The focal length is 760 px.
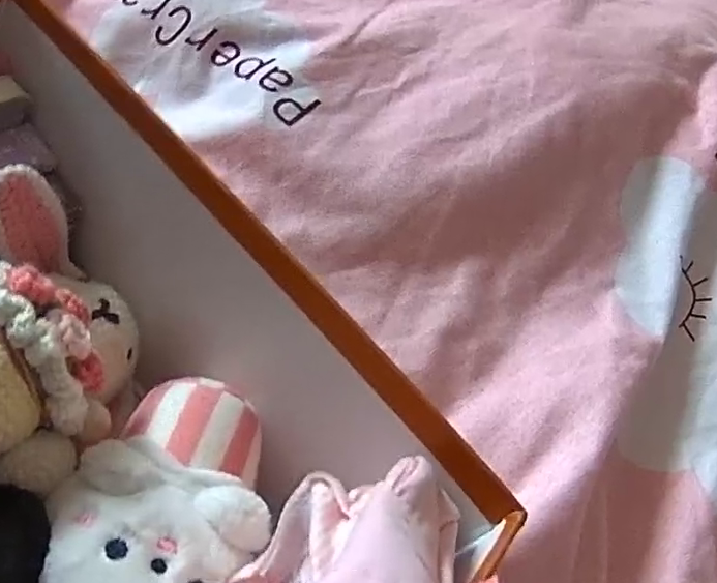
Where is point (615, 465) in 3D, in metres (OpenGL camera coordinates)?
(0.135, -0.087, -0.382)

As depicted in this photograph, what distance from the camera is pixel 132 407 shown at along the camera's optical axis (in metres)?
0.293

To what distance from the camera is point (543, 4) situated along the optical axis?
458mm

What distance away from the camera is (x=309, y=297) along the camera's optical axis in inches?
10.43

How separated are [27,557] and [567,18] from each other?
421 mm

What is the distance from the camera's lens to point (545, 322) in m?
0.399

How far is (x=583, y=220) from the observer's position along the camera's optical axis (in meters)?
0.423

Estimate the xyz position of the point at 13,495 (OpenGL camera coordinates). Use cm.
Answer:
(-11.3, -6.4, -23.0)

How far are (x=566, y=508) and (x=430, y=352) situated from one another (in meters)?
0.097

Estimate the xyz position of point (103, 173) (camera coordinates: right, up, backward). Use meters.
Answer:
(-0.100, 0.049, -0.295)

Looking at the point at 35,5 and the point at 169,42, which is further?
the point at 169,42

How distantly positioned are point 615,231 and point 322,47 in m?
0.192

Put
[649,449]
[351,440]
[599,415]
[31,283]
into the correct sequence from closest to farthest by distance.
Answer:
[31,283], [351,440], [599,415], [649,449]

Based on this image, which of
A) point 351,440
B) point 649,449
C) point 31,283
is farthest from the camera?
point 649,449

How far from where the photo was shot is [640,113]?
446mm

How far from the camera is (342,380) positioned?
0.879 feet

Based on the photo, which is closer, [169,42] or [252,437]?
[252,437]

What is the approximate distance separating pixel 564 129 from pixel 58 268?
27.6cm

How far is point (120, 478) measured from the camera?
0.765 ft

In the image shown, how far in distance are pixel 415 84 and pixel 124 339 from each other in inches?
8.63

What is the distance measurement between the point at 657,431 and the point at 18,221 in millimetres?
334

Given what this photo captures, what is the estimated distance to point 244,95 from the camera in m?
0.388
